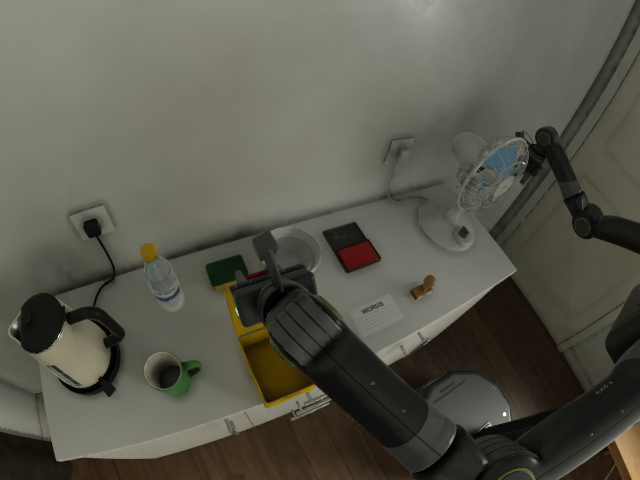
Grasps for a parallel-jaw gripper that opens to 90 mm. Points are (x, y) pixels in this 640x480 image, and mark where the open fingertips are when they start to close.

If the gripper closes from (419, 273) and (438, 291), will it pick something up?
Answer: Yes

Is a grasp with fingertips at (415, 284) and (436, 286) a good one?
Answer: Yes

